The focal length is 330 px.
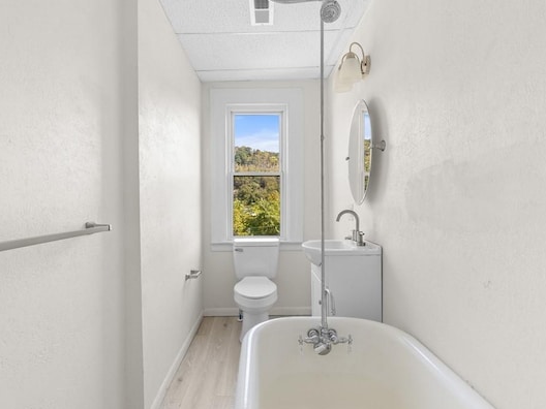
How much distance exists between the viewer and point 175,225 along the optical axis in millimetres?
2168

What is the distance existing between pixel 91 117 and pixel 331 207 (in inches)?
84.3

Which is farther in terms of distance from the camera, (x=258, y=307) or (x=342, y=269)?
(x=258, y=307)

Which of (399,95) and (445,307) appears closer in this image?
(445,307)

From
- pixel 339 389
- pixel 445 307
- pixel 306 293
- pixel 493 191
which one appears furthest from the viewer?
pixel 306 293

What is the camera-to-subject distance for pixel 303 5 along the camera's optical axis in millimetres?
1952

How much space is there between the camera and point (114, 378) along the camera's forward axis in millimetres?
1426

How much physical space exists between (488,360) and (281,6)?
1.97 meters

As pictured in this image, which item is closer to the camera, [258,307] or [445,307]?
[445,307]

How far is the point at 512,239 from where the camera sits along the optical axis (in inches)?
35.6

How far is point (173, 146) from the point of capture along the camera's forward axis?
213 centimetres

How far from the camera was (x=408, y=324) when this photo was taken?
147 cm

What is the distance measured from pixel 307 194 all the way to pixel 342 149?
0.71m

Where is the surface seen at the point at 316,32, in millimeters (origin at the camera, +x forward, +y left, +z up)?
(2264, -296, 1178)

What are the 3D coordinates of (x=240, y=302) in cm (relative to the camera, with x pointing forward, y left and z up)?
(250, 25, -75)

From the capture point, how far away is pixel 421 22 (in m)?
1.37

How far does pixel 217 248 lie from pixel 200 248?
0.20 m

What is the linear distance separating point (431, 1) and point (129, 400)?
2.17m

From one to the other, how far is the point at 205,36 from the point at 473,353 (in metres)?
2.30

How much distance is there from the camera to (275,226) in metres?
3.30

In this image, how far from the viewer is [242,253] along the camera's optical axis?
2.98m

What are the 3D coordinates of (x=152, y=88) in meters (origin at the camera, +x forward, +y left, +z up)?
(1.76, 0.66, 0.64)

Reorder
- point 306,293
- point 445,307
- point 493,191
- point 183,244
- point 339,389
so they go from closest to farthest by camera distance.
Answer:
point 493,191 → point 445,307 → point 339,389 → point 183,244 → point 306,293
